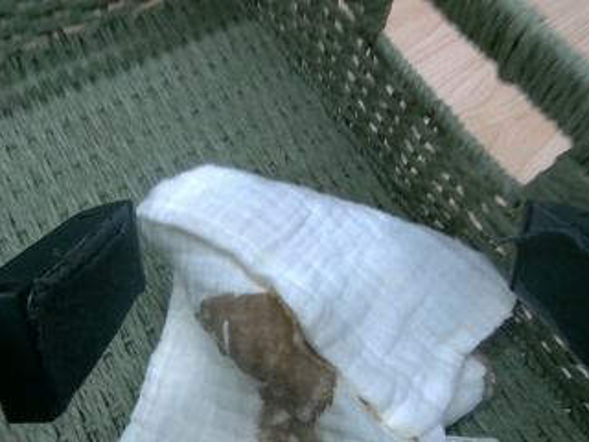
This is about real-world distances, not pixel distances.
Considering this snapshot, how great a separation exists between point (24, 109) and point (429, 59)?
24.2 cm

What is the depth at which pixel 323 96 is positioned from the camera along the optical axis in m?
0.228

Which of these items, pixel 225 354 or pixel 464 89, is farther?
pixel 464 89

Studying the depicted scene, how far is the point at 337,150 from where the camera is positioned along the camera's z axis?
0.217 m

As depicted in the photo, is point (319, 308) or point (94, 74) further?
point (94, 74)

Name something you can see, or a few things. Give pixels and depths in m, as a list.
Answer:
- brown stain (271, 350): 0.130 m
- cloth (323, 277): 0.147 m

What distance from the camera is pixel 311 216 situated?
15.6 centimetres

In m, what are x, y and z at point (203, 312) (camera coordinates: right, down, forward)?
(-0.032, 0.032, 0.140)

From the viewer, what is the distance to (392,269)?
6.22 inches

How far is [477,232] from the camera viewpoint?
6.39 inches

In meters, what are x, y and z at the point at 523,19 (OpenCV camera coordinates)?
(0.058, -0.051, 0.100)

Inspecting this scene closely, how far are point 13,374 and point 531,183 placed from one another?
0.138 meters

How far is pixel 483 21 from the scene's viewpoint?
109mm

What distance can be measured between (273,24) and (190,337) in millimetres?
191

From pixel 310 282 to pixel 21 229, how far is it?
14.8 cm

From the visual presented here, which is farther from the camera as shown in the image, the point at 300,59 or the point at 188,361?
the point at 300,59

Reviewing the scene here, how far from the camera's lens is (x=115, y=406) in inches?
6.46

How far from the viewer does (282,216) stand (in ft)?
0.495
